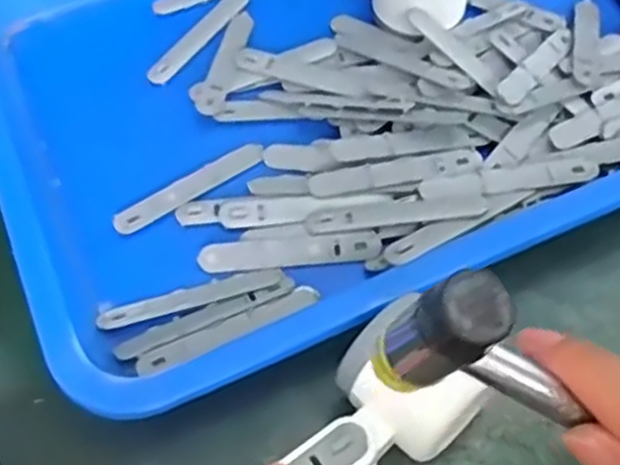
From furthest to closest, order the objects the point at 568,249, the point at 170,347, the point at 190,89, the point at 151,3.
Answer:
the point at 151,3, the point at 190,89, the point at 568,249, the point at 170,347

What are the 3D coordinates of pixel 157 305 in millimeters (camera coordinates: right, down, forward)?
(-78, 37, 384)

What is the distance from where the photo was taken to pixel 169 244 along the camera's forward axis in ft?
1.344

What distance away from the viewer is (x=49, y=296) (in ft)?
1.177

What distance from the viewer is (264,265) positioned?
400 mm

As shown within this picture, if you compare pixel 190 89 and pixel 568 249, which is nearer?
pixel 568 249

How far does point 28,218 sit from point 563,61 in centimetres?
32.1

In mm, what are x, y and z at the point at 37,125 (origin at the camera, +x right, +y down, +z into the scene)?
(-166, -65, 458)

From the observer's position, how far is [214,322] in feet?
1.230

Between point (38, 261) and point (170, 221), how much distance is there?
0.077 metres

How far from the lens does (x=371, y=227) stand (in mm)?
403

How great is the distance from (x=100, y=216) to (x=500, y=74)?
9.71 inches

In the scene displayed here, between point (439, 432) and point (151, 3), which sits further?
point (151, 3)

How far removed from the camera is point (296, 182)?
0.422 m

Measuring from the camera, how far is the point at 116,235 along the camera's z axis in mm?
413

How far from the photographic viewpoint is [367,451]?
0.309 meters

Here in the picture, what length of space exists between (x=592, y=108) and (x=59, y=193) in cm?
31.0

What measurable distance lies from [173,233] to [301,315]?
0.087 meters

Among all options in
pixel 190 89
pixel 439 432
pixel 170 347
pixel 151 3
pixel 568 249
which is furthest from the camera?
pixel 151 3

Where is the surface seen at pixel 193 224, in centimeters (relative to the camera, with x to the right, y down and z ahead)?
(-6.4, -0.4, 41.5)

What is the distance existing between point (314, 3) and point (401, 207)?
182 millimetres

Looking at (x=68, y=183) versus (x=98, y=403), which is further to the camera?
(x=68, y=183)

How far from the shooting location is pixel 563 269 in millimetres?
403
